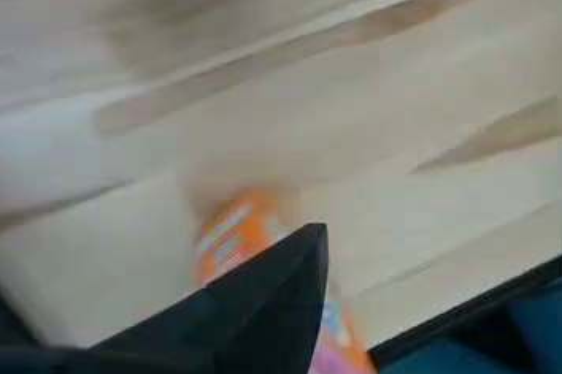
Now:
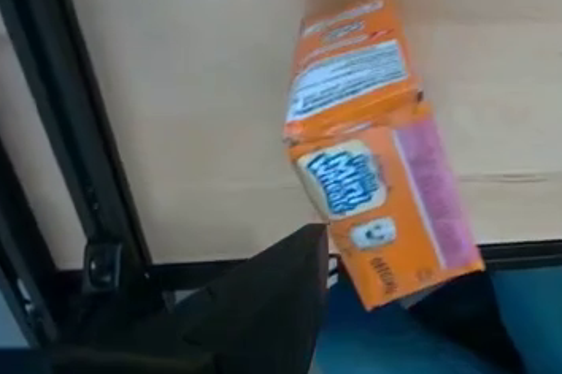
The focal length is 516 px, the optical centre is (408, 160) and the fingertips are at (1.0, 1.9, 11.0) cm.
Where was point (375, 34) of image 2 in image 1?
[248, 246]
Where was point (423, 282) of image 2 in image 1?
out of view
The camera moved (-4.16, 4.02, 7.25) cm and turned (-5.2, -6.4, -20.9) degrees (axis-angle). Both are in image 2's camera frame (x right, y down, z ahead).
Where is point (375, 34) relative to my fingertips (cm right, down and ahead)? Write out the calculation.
Same point in image 1: (248, 246)
Lens distortion: small
Without the rotation = (248, 246) rotated by (5.2, 6.4, 20.9) degrees = (298, 148)
Parallax in y = 148 - 34 = 114 px
Pixels from centre = 148 - 160 = -12 px
Depth = (focal length * move down - pixels from centre * move ahead) / parallax = (516 * 4.02 - (-12) * 7.25) / 114 = (2074.32 - (-87)) / 114 = 2161.32 / 114 = 19.0 cm
Right of the camera = (x - centre x) * depth / focal length = (375 - 408) * 19.0 / 516 = -1.2 cm
Down from the camera = (y - centre y) * depth / focal length = (34 - 160) * 19.0 / 516 = -4.6 cm
Offset = (right, down, depth) - fingertips = (-1.2, -4.6, 19.0) - (1.0, 1.9, 11.0) = (-2.2, -6.5, 8.0) cm
If I closed now, would that point be between the fingertips? no
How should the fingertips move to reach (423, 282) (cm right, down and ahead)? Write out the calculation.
Same point in image 1: out of view, so can't triangulate
Estimated depth ≈ 16.8 cm
Right of the camera = (x - centre x) * depth / focal length = (423 - 408) * 16.8 / 516 = 0.5 cm
Down from the camera = (y - centre y) * depth / focal length = (282 - 160) * 16.8 / 516 = 4.0 cm
Offset = (right, down, depth) - fingertips = (0.5, 4.0, 16.8) - (1.0, 1.9, 11.0) = (-0.5, 2.1, 5.8) cm
If I closed now, would that point be between the fingertips? no
